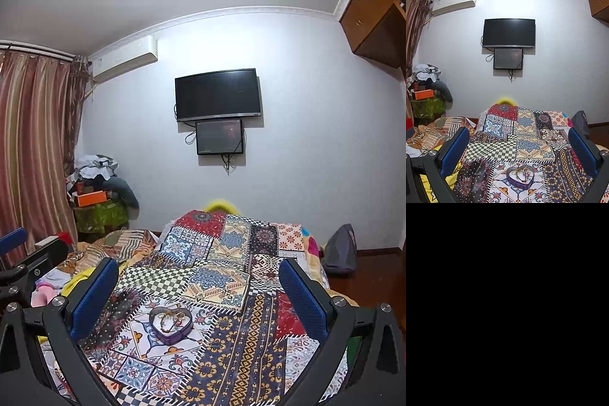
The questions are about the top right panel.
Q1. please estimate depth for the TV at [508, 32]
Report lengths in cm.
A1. About 143.0 centimetres.

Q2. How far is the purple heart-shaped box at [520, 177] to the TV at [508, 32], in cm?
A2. About 161.3 centimetres.

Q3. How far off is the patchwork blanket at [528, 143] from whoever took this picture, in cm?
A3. About 56.3 centimetres.

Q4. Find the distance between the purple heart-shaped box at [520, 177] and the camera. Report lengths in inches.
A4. About 13.9 inches.

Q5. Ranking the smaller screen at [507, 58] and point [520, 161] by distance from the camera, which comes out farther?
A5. The smaller screen at [507, 58].

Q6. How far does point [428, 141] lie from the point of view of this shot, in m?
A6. About 0.740 metres.

